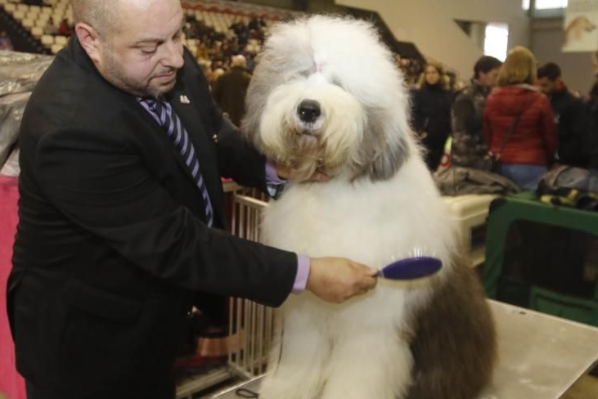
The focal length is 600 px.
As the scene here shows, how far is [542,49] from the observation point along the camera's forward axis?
73.2ft

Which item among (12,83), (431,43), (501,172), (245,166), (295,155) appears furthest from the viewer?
(431,43)

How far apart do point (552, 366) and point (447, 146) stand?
4.06m

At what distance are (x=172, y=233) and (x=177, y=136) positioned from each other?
0.27 m

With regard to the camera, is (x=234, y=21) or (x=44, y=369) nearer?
(x=44, y=369)

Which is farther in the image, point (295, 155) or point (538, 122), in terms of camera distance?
point (538, 122)

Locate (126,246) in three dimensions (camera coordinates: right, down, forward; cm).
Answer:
(-36, 10, 124)

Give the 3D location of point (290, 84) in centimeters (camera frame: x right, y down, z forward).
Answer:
(-2, -26, 135)

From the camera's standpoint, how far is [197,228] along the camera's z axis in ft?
4.24

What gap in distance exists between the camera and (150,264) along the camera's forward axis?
125 centimetres

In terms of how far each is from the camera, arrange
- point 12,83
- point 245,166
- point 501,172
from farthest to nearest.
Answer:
point 501,172, point 12,83, point 245,166

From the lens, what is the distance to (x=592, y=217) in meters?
3.23

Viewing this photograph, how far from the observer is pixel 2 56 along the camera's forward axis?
8.24ft

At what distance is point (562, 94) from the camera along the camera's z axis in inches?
194

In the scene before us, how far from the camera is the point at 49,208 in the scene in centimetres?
133

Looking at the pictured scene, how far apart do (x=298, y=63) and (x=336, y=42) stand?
0.32 feet

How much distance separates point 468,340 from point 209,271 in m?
0.69

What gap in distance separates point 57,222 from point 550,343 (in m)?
1.58

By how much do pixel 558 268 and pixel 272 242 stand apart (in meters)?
2.47

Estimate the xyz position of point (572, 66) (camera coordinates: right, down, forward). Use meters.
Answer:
(9.53, -4.64, 21.05)

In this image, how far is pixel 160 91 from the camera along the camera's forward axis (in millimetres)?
1333

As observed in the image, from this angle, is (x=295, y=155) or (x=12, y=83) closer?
(x=295, y=155)

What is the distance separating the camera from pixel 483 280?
12.3 ft
